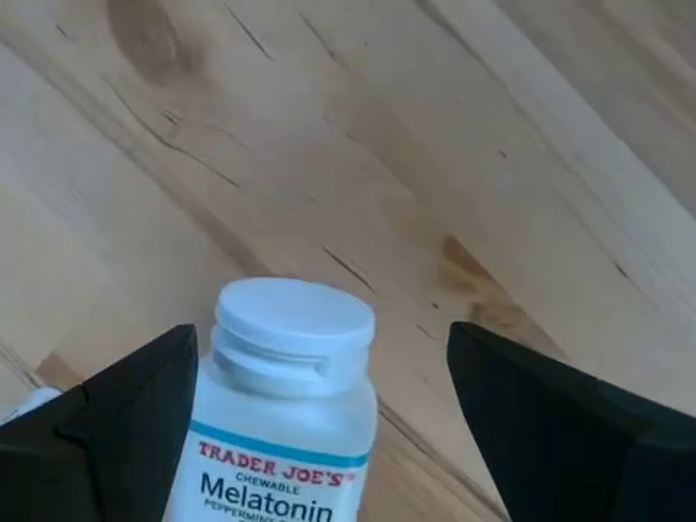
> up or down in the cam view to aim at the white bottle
Down.
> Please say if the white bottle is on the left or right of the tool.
Left.
